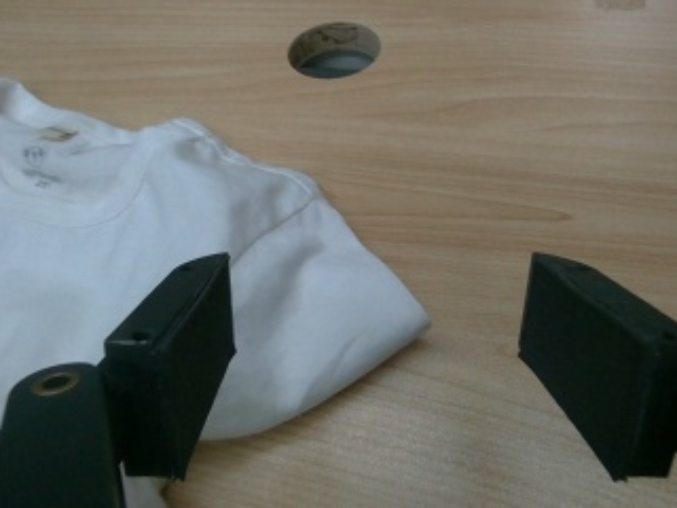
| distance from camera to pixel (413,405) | 14 cm. |
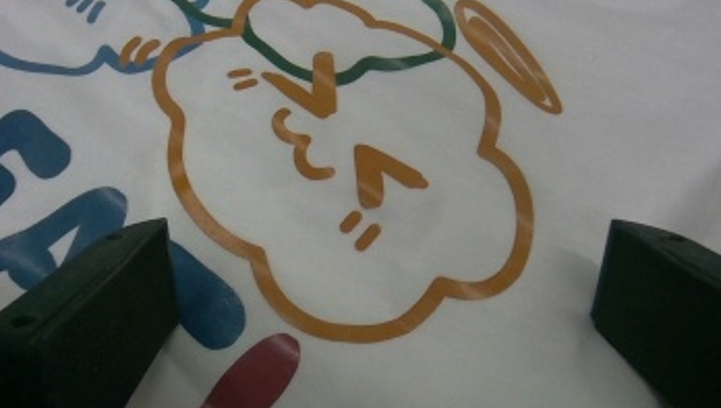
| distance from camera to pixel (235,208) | 11 cm. |
